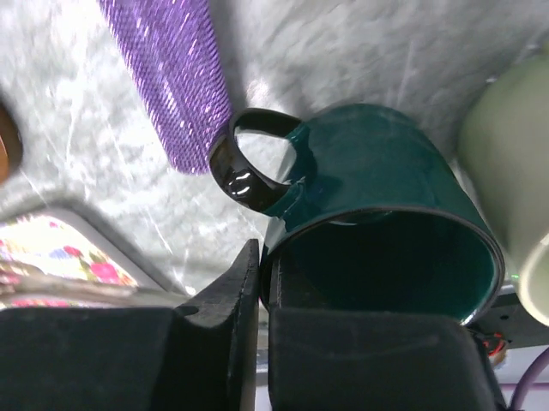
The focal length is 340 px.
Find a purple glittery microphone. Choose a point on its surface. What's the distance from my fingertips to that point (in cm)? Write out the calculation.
Where the fingertips would meet: pixel (268, 245), depth ≈ 14.9 cm
Purple glittery microphone: pixel (165, 38), depth ≈ 12.4 cm
Ahead = object depth - fingertip depth = 12.4 - 14.9 = -2.5 cm
Right of the fingertips ≈ -3.8 cm
Down from the fingertips ≈ -8.0 cm
Distance = sqrt(ahead^2 + right^2 + down^2) = sqrt((-2.5)^2 + (-3.8)^2 + (-8.0)^2) = 9.2 cm
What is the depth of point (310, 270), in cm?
16.0
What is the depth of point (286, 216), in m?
0.12
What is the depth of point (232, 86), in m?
0.17
